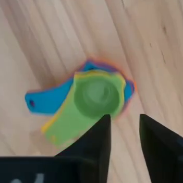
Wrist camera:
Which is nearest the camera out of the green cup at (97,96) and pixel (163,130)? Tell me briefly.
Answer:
Pixel (163,130), by the look of it.
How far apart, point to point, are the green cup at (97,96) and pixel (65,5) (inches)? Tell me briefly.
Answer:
About 5.4 inches, straight-line.
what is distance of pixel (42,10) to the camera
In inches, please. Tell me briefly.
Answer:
About 9.8 inches.
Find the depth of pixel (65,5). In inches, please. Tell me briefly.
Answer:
The camera is 9.6 inches from pixel (65,5).
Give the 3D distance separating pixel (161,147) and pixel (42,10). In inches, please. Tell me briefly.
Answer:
roughly 9.8 inches
